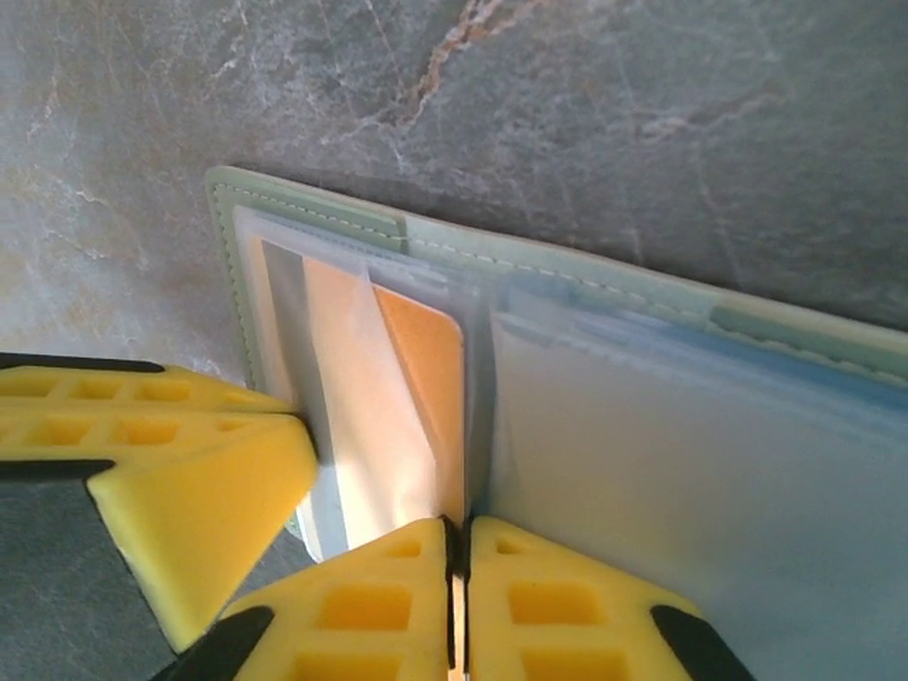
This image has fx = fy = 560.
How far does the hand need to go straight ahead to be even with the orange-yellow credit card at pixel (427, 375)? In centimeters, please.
1.1 centimeters.
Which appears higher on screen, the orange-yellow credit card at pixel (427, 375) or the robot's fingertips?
The orange-yellow credit card at pixel (427, 375).
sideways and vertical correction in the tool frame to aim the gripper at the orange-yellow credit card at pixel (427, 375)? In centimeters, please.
Left 0.6 centimeters and up 2.6 centimeters.
